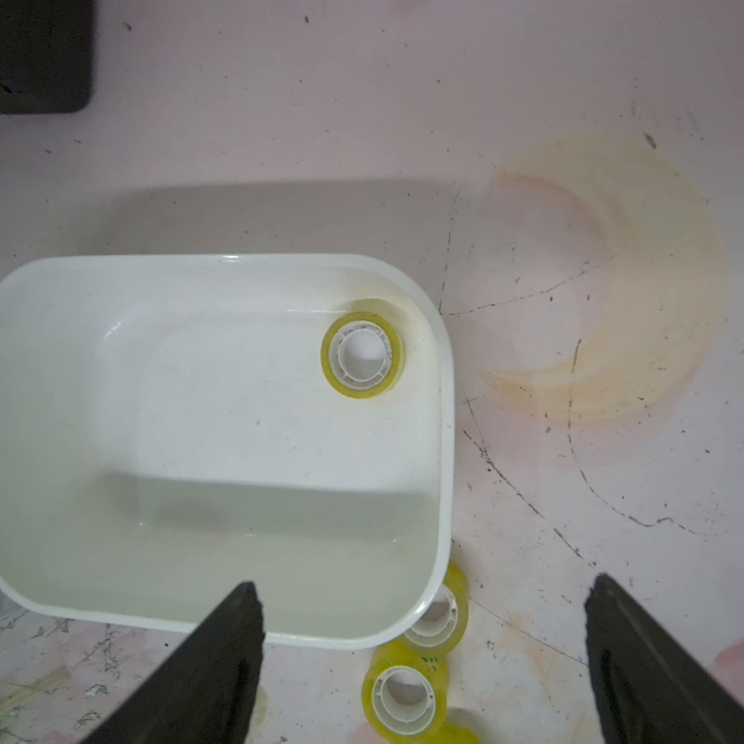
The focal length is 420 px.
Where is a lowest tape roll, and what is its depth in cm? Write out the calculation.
Position in the image: (407, 719)
Edge pixels: (363, 682), (446, 710)
Apparent size = sqrt((446 - 363)**2 + (710 - 682)**2) = 88 px
Actual size ~ 4.8 cm
Depth = focal length * actual size / apparent size = 420 * 4.8 / 88 = 22.9 cm
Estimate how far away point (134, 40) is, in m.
0.27
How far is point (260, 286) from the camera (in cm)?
24.7
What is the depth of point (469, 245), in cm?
24.4
